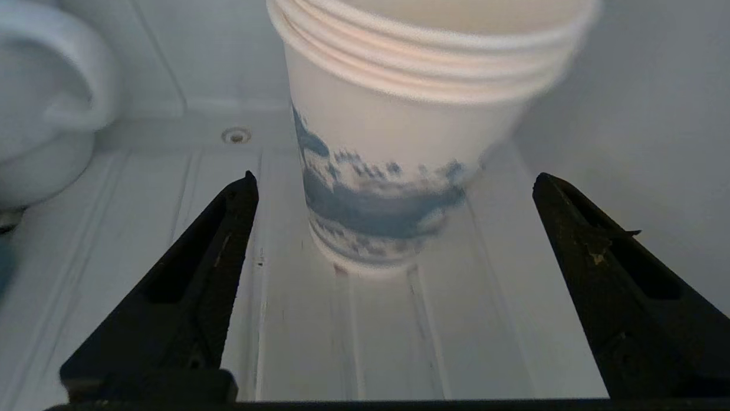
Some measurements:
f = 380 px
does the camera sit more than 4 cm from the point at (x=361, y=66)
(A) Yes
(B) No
A
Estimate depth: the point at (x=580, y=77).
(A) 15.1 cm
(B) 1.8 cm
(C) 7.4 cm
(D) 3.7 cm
A
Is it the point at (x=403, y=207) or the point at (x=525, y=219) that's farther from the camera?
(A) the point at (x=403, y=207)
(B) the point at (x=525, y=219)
B
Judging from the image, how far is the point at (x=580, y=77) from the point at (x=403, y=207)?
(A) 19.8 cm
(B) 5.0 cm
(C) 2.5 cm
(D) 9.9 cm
D
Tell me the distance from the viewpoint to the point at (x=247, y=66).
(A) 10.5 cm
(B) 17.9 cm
B
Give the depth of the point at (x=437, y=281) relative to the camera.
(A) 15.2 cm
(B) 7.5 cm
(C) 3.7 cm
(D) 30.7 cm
A
